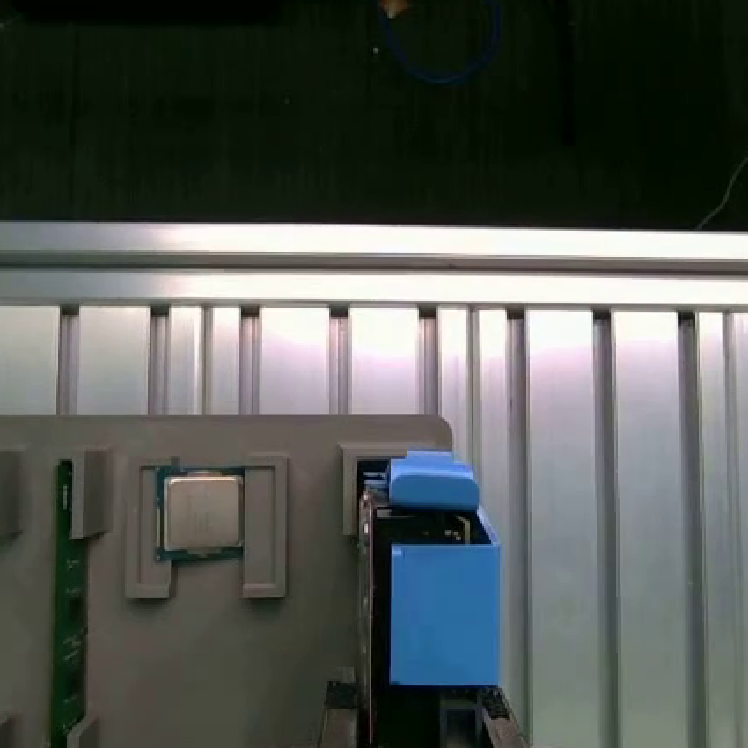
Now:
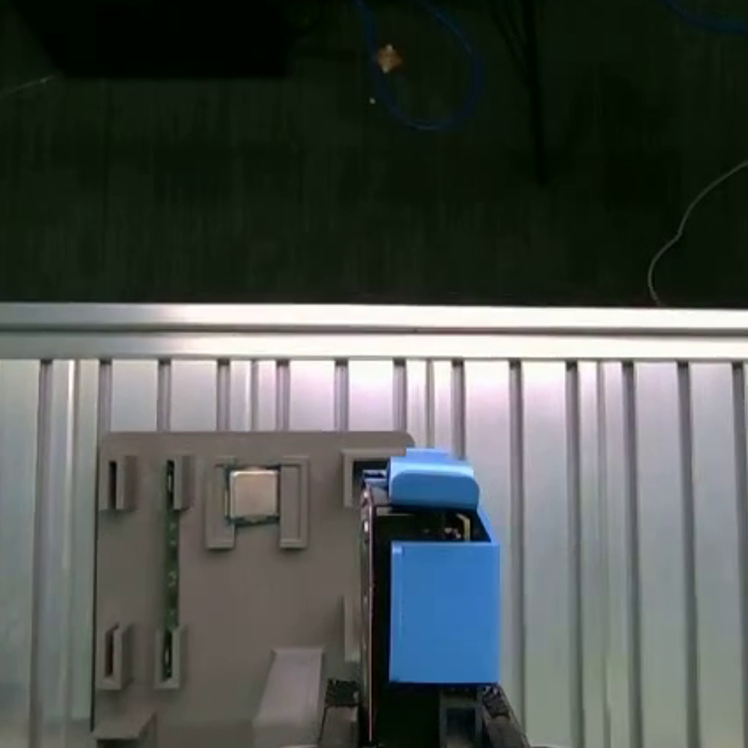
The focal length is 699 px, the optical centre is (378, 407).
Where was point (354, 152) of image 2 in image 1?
[356, 107]
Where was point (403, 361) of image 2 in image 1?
[434, 310]
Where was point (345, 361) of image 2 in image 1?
[346, 309]
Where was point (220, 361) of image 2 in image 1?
[155, 309]
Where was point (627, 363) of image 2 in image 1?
out of view
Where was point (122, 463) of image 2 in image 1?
out of view
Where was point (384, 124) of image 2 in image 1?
[390, 76]
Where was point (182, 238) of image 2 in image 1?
[158, 205]
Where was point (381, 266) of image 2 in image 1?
hidden
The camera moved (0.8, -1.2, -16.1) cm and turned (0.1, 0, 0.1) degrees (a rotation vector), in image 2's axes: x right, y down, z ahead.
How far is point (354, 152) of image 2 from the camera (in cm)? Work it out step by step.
Match in image 1: (356, 107)
Lens distortion: small
Without the rotation = (356, 107) rotated by (-0.1, 0, -0.1) degrees = (355, 108)
Parallax in y = 108 - 152 = -44 px
Pixels from centre = 108 - 407 = -299 px
Depth = (focal length * move down - pixels from centre * move ahead) / parallax = (699 * (-1.2) - (-299) * (-16.1)) / (-44) = (-838.8 - 4813.9) / (-44) = -5652.7 / (-44) = 128.5 cm
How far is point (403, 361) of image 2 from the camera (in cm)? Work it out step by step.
Match in image 1: (434, 310)
Lens distortion: small
Without the rotation = (434, 310) rotated by (-0.1, 0, -0.1) degrees = (434, 311)
Parallax in y = 311 - 361 = -50 px
Pixels from centre = 311 - 407 = -96 px
Depth = (focal length * move down - pixels from centre * move ahead) / parallax = (699 * (-1.2) - (-96) * (-16.1)) / (-50) = (-838.8 - 1545.6) / (-50) = -2384.4 / (-50) = 47.7 cm
